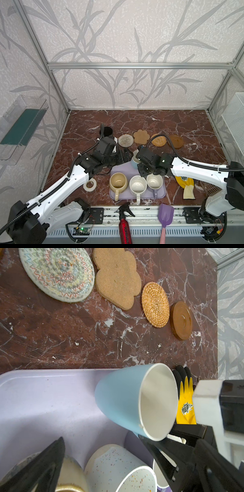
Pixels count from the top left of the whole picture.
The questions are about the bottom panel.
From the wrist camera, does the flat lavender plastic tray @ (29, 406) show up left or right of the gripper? Left for the flat lavender plastic tray @ (29, 406).
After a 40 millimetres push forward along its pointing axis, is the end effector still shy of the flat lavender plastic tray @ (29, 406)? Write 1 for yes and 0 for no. 1
